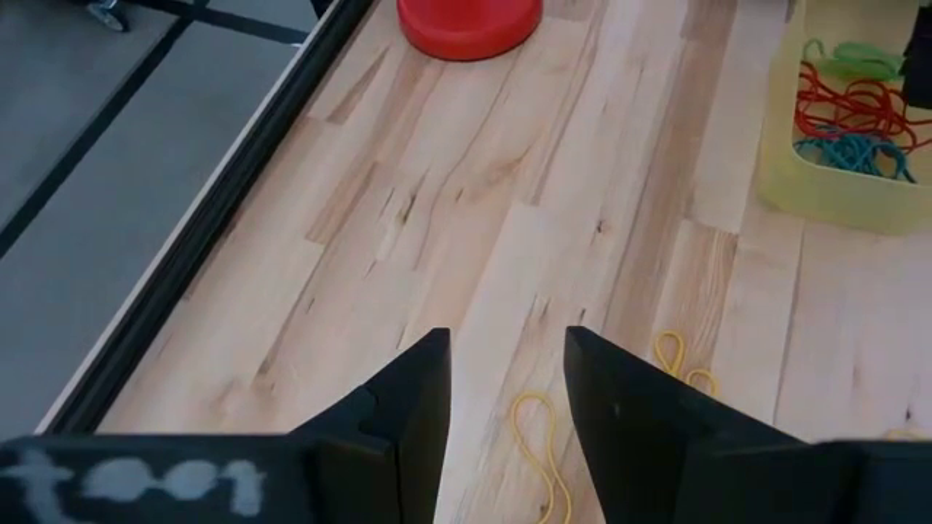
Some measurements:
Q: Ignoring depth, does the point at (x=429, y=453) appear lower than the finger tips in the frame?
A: Yes
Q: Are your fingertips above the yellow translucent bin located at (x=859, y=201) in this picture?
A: No
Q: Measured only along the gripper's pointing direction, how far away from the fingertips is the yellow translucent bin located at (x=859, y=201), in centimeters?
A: Approximately 22.6 centimeters
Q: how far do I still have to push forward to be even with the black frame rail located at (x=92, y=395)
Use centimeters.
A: Approximately 19.8 centimeters
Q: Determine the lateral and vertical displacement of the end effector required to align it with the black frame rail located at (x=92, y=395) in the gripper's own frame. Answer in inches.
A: Left: 11.5 inches, down: 6.1 inches
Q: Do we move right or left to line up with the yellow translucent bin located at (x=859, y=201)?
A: Right
